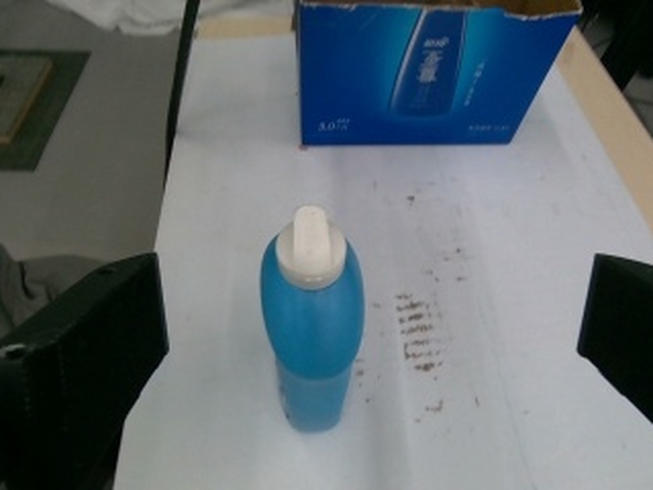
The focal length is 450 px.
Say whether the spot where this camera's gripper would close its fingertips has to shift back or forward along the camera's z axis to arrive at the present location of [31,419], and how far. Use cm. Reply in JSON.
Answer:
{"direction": "back", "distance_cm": 5.5}

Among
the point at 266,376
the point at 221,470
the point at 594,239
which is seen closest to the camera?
the point at 221,470

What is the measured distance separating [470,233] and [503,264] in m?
0.044

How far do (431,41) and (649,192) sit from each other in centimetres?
31.8

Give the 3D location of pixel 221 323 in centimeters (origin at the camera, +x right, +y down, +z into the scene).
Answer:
(-9.1, 6.8, 38.6)

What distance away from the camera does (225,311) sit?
1.285 ft

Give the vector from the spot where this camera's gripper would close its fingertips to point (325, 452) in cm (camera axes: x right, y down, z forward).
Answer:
(-1.0, 14.8, 21.7)

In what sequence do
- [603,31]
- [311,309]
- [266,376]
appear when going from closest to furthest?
[311,309]
[266,376]
[603,31]

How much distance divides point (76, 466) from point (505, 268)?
417mm

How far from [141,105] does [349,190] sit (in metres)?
1.295

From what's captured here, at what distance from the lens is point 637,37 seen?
133.7 centimetres

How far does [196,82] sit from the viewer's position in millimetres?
566

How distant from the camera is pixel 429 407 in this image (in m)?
0.350

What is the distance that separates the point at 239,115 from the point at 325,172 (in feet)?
0.450

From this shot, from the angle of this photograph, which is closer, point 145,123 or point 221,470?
point 221,470

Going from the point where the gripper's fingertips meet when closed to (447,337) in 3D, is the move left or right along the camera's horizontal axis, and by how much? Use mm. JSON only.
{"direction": "right", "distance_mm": 96}

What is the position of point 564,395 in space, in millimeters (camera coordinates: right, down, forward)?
(195, 123, 359)

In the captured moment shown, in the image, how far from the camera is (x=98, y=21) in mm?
1735

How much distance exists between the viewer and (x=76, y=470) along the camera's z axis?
0.214 ft

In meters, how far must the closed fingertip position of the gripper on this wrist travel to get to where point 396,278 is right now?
0.309

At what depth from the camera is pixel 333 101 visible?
453mm

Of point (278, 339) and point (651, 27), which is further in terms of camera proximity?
point (651, 27)

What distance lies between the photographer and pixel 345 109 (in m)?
0.462

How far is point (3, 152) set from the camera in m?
1.369

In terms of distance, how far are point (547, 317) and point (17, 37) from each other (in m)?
2.078

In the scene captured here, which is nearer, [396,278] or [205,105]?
[396,278]

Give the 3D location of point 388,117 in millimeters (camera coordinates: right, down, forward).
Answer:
(67, -137, 475)
